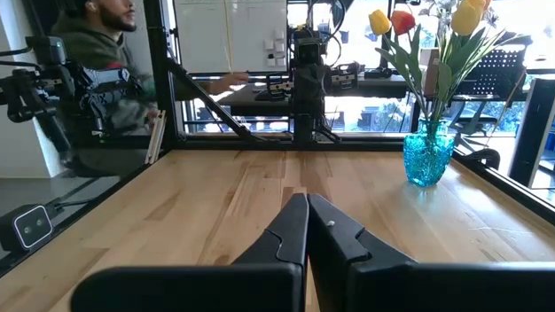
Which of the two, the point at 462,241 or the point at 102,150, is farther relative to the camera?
the point at 102,150

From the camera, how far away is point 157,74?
0.729 metres

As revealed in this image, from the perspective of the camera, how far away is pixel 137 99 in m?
1.019

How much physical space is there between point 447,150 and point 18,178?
12.043 feet

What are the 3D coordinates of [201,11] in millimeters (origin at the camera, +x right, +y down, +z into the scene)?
(-866, -1649, 3301)

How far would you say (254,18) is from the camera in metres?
3.283

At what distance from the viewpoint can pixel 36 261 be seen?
0.364 m

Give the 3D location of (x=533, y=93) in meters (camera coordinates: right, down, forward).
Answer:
(1.793, -0.439, 1.964)

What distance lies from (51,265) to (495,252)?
0.563 meters

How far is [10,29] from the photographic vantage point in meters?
2.265

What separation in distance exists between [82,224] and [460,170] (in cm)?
73.1

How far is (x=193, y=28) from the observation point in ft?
11.058

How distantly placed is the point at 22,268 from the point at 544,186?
11.058 ft

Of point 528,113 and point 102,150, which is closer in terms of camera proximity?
point 102,150

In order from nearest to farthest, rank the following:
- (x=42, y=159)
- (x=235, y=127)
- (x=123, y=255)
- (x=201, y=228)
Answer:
1. (x=123, y=255)
2. (x=201, y=228)
3. (x=235, y=127)
4. (x=42, y=159)

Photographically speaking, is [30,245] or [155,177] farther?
[155,177]

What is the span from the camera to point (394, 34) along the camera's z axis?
50.7cm

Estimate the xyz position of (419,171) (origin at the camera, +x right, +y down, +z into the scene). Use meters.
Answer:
(0.273, 0.030, 0.544)

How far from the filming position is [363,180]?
585 mm

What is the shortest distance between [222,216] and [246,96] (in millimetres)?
874

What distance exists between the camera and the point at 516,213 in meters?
0.455

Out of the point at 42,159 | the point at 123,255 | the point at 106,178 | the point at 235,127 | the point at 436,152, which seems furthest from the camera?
the point at 42,159

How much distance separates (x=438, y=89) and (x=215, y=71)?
3.329 metres
